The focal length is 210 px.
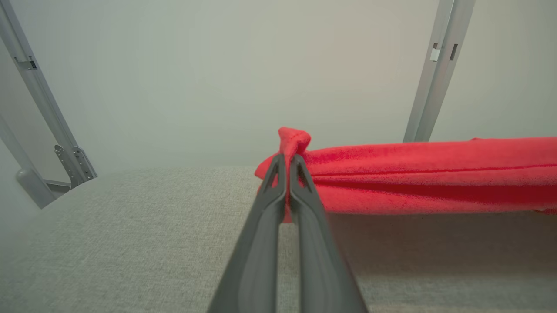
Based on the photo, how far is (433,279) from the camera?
0.15 m

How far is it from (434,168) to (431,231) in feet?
0.39

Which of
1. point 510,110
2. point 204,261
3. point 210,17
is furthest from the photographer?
point 510,110

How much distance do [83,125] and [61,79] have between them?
0.13m

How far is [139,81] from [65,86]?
0.22 metres

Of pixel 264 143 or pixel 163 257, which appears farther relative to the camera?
pixel 264 143

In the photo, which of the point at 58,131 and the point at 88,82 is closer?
the point at 88,82

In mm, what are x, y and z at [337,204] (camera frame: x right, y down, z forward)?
(28, 28, 102)

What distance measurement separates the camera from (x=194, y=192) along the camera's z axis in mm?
254

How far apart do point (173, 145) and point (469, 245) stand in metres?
0.64

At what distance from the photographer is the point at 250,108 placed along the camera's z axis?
0.54 metres

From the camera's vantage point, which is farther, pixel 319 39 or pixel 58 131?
pixel 58 131

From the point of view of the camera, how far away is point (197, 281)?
15.7 centimetres

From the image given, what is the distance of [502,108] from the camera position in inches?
19.78

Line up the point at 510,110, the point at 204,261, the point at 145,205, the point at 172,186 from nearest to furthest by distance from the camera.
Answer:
the point at 204,261
the point at 145,205
the point at 172,186
the point at 510,110

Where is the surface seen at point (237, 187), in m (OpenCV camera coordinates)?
(-0.051, 0.049, 0.261)

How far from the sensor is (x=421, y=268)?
0.526 feet

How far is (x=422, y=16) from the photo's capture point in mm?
422

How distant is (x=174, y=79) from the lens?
1.670 ft

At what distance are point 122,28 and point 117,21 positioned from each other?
16 mm

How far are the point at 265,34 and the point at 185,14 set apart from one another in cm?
17.3

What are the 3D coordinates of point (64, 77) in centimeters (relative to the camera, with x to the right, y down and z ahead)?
(-55.5, -17.9, 51.8)

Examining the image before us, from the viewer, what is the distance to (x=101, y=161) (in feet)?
2.13
